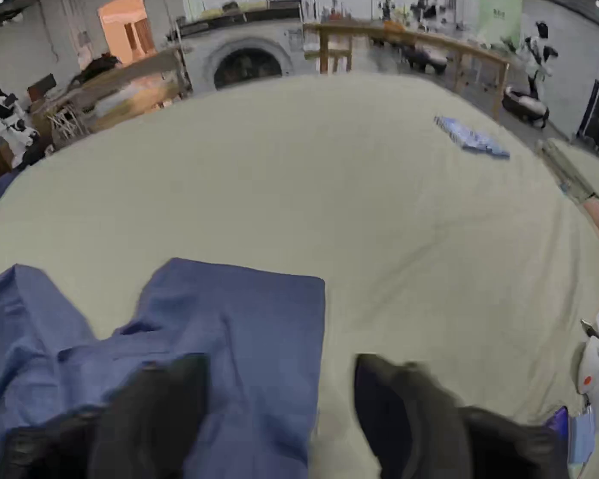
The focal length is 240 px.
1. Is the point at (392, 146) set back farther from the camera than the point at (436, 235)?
Yes
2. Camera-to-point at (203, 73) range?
About 97.0 cm
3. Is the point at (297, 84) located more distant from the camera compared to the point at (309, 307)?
Yes
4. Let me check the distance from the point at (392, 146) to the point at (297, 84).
About 41.1 cm
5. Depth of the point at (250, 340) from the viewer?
About 17.5 cm
